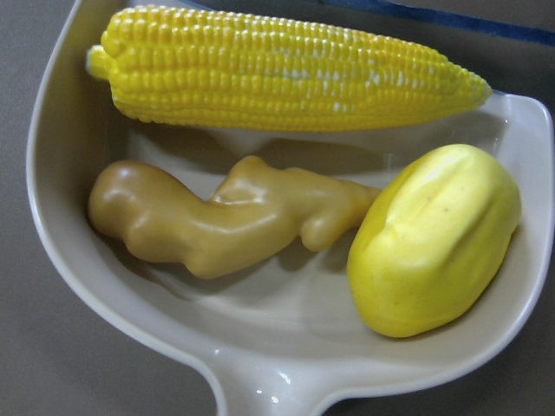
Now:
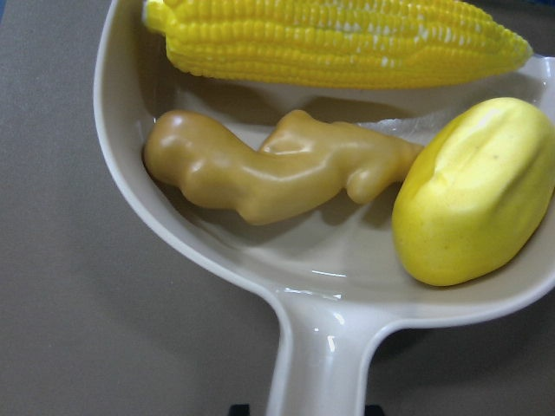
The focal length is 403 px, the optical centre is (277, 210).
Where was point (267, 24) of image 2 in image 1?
[212, 73]
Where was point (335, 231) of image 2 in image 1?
[293, 277]
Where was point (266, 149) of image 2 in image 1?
[217, 199]
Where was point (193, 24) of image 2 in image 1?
[135, 74]
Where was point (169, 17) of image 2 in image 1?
[112, 66]
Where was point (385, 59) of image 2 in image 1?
[337, 104]
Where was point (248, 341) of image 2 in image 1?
[203, 397]
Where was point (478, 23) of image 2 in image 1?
[431, 66]
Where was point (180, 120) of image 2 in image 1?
[126, 172]
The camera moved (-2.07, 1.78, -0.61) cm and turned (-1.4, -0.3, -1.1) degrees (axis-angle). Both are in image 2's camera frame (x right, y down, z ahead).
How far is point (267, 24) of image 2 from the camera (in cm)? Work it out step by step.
In image 1: (212, 73)
Lens distortion: small
Corrected for the turn = (212, 73) rotated by (1.4, 0.3, 1.1) degrees = (216, 61)
Shift in x = 216 - 267 = -51 px
Pixels from centre = 216 - 277 = -61 px
Depth = (focal length * move right - pixels from centre * move ahead) / shift = (403 * (-2.07) - (-61) * (-0.61)) / (-51) = (-834.21 - 37.21) / (-51) = -871.42 / (-51) = 17.1 cm
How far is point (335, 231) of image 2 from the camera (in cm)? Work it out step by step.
In image 1: (293, 277)
Lens distortion: small
Corrected for the turn = (293, 277) rotated by (1.4, 0.3, 1.1) degrees = (294, 267)
Shift in x = 294 - 335 = -41 px
Pixels from centre = 294 - 277 = 17 px
Depth = (focal length * move right - pixels from centre * move ahead) / shift = (403 * (-2.07) - 17 * (-0.61)) / (-41) = (-834.21 - (-10.37)) / (-41) = -823.84 / (-41) = 20.1 cm
